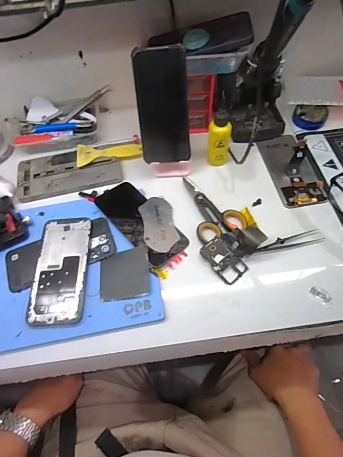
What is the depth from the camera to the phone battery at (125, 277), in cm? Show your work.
Edge pixels: (125, 250), (125, 299)
Real span across the view ~ 6.9 cm
Apparent span = 299 - 250 = 49 px
Focal length ~ 290 px
Depth = focal length * real span / apparent span = 290 * 6.9 / 49 = 40.8 cm
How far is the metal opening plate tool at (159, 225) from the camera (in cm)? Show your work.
Edge pixels: (151, 197), (165, 253)
Real span across the view ~ 9.0 cm
Apparent span = sqrt((165 - 151)**2 + (253 - 197)**2) = 58 px
Depth = focal length * real span / apparent span = 290 * 9.0 / 58 = 45.0 cm
